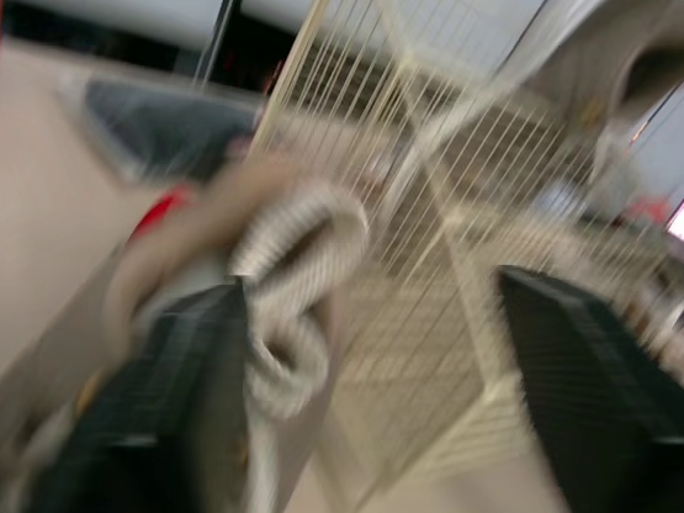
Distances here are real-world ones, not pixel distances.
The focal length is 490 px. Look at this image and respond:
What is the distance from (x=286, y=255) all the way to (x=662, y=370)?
70 mm

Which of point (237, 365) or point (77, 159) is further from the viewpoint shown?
point (77, 159)

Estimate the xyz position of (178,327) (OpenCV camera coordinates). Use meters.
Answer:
(-0.025, 0.011, 0.074)

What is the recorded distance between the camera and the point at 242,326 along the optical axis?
8.9cm

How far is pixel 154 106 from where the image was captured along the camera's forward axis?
41.2 centimetres

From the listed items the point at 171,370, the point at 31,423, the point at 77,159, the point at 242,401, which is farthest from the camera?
the point at 77,159

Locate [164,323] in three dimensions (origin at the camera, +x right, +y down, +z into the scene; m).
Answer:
(-0.028, 0.010, 0.075)

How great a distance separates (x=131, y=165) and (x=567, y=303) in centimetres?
32.1

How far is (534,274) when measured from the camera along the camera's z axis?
95 millimetres

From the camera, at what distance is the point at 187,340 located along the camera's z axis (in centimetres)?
7.0

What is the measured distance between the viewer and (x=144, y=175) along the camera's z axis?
1.083ft

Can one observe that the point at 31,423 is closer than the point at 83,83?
Yes

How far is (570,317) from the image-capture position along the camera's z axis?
0.075 meters

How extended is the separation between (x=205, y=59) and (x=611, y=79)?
27.02 inches

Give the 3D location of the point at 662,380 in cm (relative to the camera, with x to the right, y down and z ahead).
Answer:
(4.2, 1.6, 6.5)

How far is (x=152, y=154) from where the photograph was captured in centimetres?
35.2

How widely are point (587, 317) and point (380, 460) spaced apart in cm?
18.7

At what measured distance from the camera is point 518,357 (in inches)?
3.62

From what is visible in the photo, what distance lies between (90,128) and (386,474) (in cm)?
30.6

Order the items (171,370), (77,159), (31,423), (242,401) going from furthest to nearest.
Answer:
(77,159)
(31,423)
(242,401)
(171,370)

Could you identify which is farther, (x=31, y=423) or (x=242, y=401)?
(x=31, y=423)

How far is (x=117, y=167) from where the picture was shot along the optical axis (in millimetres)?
324
